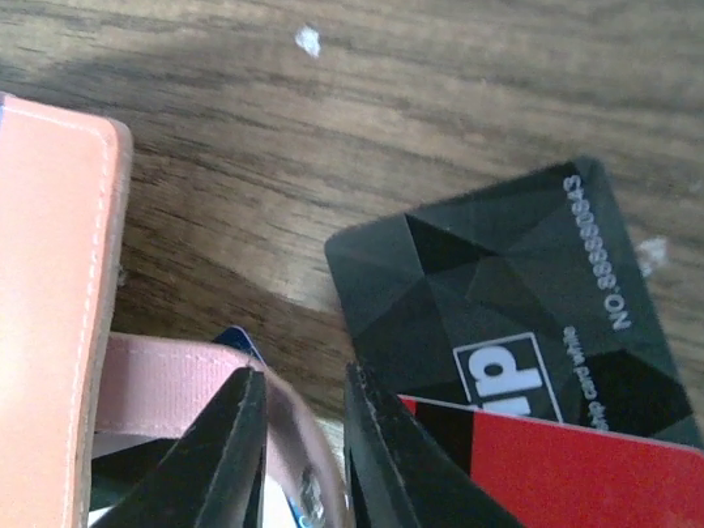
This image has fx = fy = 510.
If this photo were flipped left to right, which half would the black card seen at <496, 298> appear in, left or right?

left

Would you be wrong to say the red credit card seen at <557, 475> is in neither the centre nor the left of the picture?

no

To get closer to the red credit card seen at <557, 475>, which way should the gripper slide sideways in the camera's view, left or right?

right

